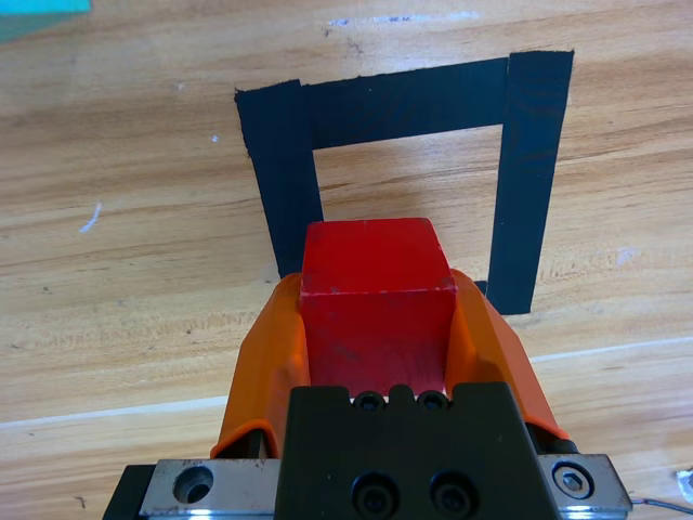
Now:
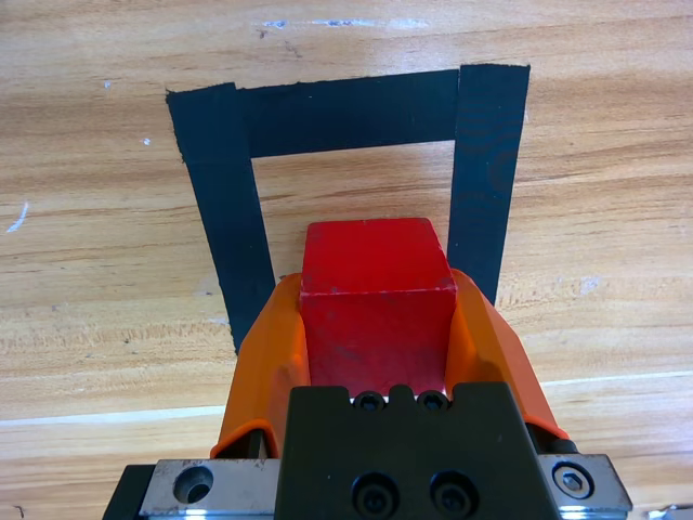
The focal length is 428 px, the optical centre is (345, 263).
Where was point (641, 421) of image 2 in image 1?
[671, 385]
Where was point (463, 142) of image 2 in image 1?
[510, 126]
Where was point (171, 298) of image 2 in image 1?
[232, 288]
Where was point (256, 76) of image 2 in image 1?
[319, 72]
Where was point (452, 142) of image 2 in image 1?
[500, 126]
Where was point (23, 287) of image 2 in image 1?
[92, 284]
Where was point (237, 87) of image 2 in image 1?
[302, 83]
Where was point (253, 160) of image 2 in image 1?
[315, 152]
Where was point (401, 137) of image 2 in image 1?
[453, 123]
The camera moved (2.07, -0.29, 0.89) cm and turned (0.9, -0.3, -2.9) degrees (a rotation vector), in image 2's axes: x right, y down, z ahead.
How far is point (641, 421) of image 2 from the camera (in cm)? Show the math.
In image 1: (671, 385)
Lens distortion: small
Without the rotation = (671, 385) rotated by (-0.9, 0.3, 2.9) degrees = (669, 409)
Disparity in x = 669 − 641 = 28 px
Pixels from centre = 669 − 345 = 324 px
Depth = (focal length × move right − pixels from centre × move ahead) ÷ disparity = (428 × 2.07 − 324 × 0.89) ÷ 28 = (885.96 − 288.36) ÷ 28 = 597.6 ÷ 28 = 21.3 cm
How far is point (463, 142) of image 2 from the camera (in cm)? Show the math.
In image 1: (510, 126)
Lens distortion: small
Without the rotation = (510, 126) rotated by (-0.9, 0.3, 2.9) degrees = (518, 142)
Disparity in x = 518 − 463 = 55 px
Pixels from centre = 518 − 345 = 173 px
Depth = (focal length × move right − pixels from centre × move ahead) ÷ disparity = (428 × 2.07 − 173 × 0.89) ÷ 55 = (885.96 − 153.97) ÷ 55 = 731.99 ÷ 55 = 13.3 cm
